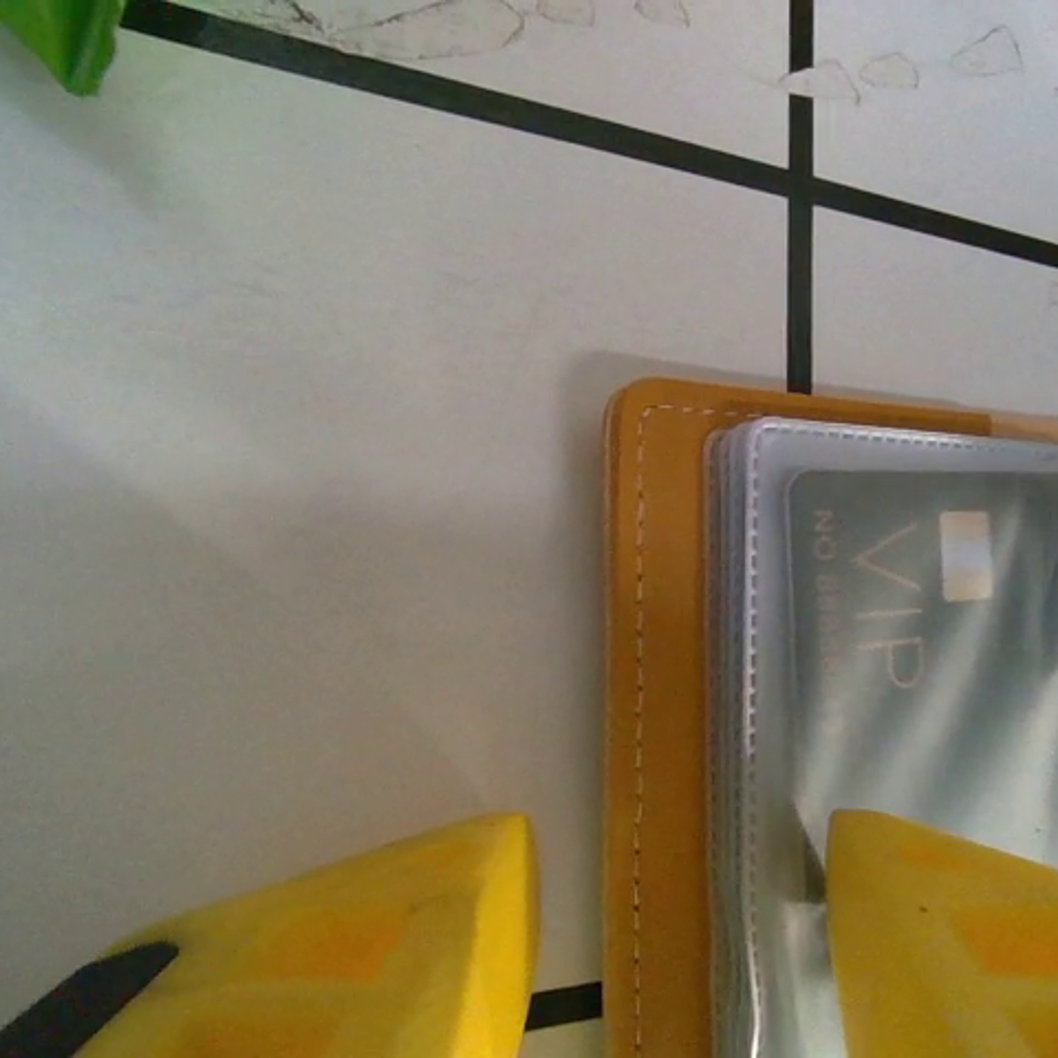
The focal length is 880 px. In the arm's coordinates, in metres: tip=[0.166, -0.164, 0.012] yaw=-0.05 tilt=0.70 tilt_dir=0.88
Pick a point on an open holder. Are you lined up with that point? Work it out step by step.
Open holder: pixel (649, 728)
Going straight down, the gripper lands at: (659, 843)
Offset right in the image ~ -0.002 m
Offset up in the image ~ 0.013 m
Image right, in the arm's axes = (cos(yaw), sin(yaw)) = (cos(-0.05), sin(-0.05)) = (0.999, -0.050)
Image up, in the arm's axes = (-sin(yaw), cos(yaw)) = (0.050, 0.999)
Move = offset right * image right + offset up * image up = -0.002 * (0.999, -0.050) + 0.013 * (0.050, 0.999) = (-0.001, 0.013) m
Goal = tip + move = (0.166, -0.164) + (-0.001, 0.013) = (0.165, -0.151) m
Distance to move = sqrt((-0.001)**2 + 0.013**2) = 0.013 m
Lined up (within 0.02 m)? 0.013 < 0.02, so yes
